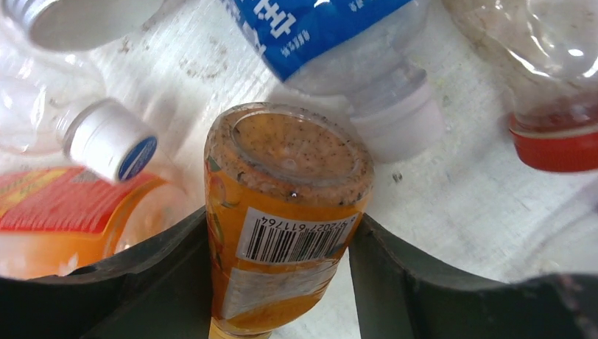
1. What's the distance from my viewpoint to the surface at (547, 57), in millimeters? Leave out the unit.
128
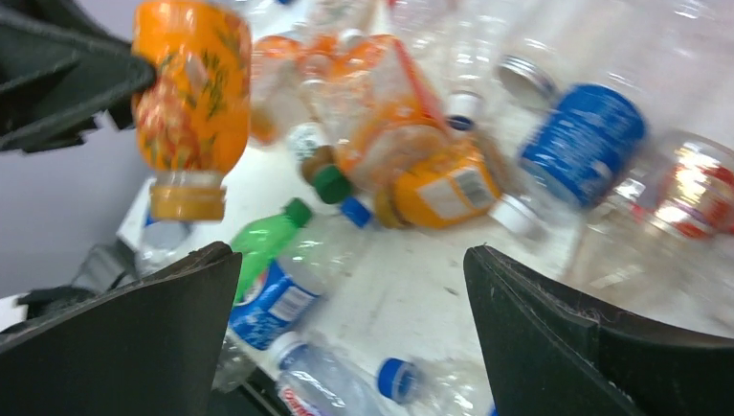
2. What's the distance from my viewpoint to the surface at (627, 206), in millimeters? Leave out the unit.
266
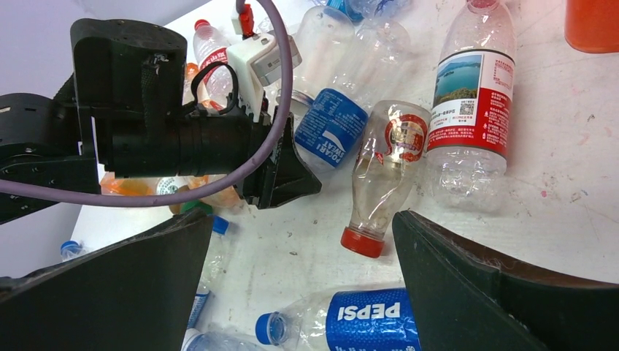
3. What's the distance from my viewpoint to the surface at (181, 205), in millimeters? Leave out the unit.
438
